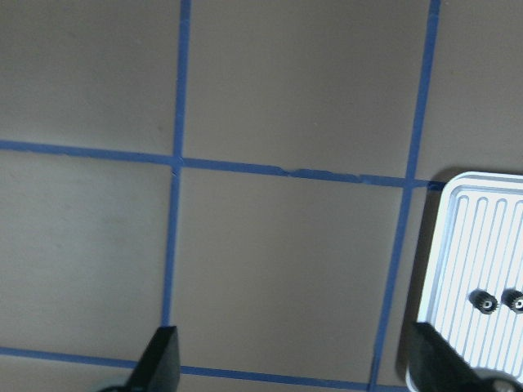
**Question:** Is the small black toothed bearing gear at x=485, y=302 at a distance of less than 60 centimetres from the tips of the gripper fingers?
**Answer:** yes

